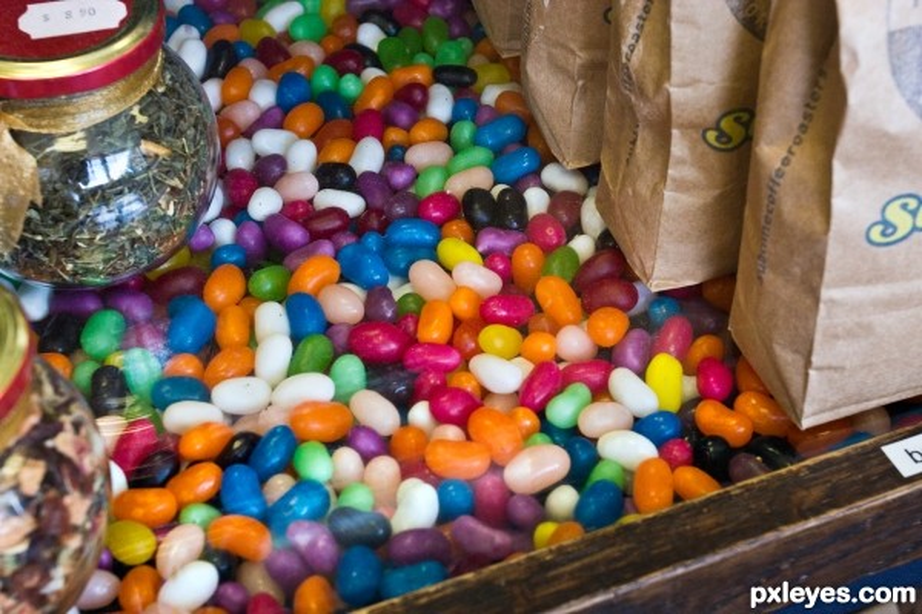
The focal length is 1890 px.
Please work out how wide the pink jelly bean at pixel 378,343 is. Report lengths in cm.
1.3
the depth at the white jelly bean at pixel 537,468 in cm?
57.6
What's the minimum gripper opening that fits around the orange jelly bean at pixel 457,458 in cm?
1.1
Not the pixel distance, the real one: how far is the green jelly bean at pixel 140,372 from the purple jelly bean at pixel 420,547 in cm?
12.1
